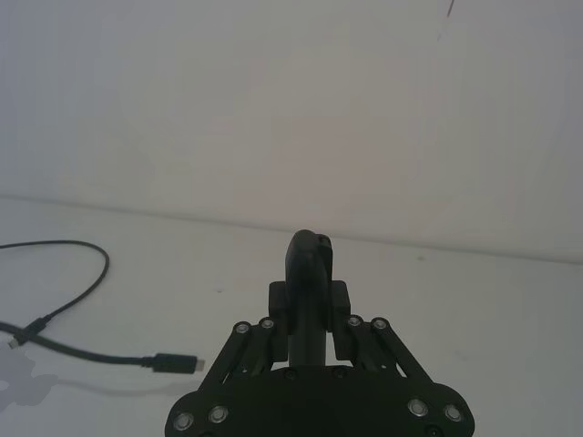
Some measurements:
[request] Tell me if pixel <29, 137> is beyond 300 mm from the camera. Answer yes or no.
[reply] Yes.
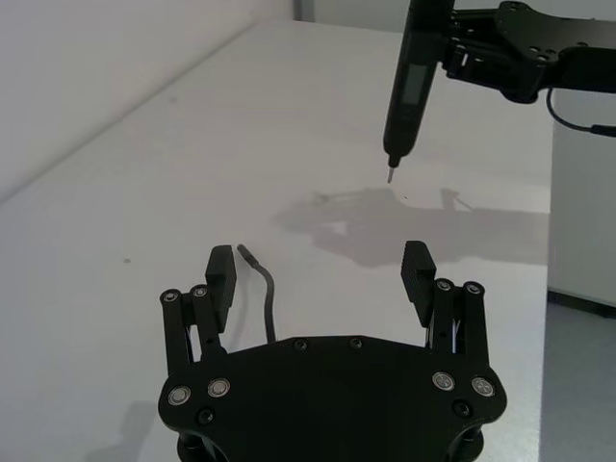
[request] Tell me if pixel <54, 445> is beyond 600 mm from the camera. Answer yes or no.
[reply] No.
